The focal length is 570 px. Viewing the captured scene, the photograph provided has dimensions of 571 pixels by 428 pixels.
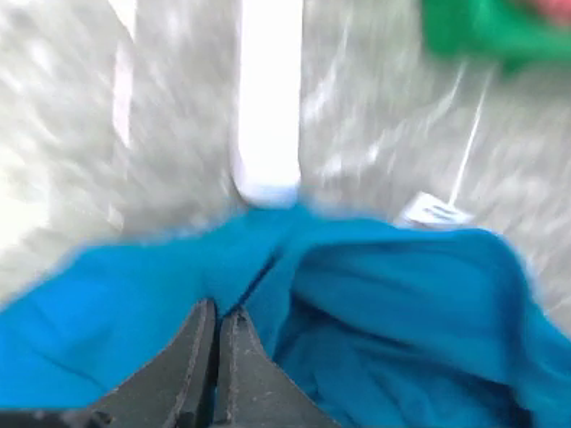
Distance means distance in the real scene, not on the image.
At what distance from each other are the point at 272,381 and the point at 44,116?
8.47 inches

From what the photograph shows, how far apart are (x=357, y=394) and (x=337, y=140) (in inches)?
5.54

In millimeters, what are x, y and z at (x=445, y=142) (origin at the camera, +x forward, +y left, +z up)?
(348, -95, 42)

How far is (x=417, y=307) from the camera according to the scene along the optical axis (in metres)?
0.228

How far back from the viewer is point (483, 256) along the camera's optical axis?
8.77 inches

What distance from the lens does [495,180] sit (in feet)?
1.181

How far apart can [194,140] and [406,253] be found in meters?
0.124

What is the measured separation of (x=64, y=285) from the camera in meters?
0.216

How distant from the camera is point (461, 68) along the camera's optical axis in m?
0.358

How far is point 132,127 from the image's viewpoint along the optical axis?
276 mm

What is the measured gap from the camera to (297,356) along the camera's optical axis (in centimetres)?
24.7

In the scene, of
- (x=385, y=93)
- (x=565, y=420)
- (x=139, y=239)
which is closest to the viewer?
(x=565, y=420)

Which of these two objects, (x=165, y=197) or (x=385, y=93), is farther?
(x=385, y=93)

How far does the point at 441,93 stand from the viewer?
1.150 ft

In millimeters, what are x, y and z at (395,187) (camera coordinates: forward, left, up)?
(331, -63, 15)

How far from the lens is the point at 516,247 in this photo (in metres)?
0.362

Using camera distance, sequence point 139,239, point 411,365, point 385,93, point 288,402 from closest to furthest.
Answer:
point 288,402 → point 411,365 → point 139,239 → point 385,93

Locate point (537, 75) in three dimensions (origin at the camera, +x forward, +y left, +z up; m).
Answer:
(0.382, -0.162, 0.089)

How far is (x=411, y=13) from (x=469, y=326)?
0.202 m

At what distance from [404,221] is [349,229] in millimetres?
121

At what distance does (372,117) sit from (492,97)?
0.089 meters

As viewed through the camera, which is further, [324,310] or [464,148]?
[464,148]

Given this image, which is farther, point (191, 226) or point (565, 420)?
point (191, 226)
